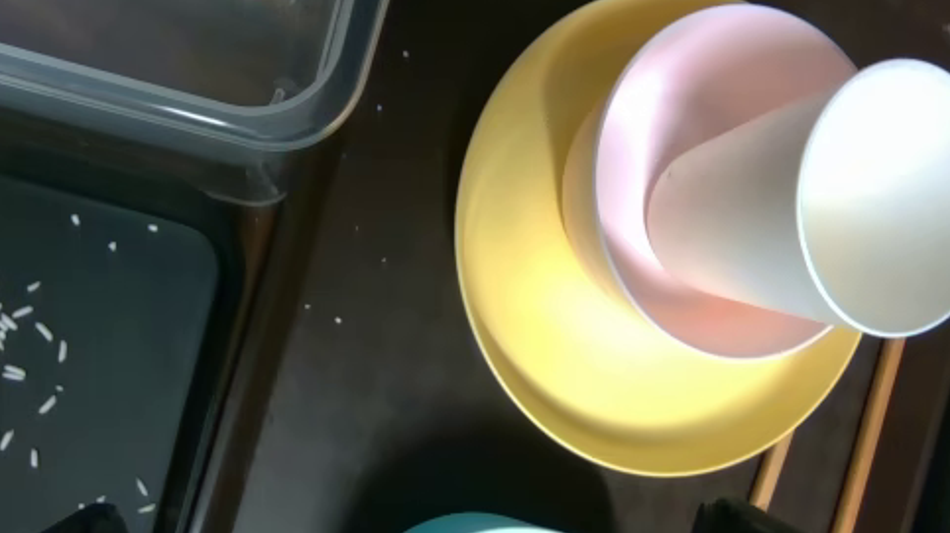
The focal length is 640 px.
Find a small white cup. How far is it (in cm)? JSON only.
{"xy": [825, 213], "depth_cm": 19.6}
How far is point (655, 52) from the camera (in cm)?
21.2
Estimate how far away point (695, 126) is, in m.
0.247
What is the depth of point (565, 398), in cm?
25.3
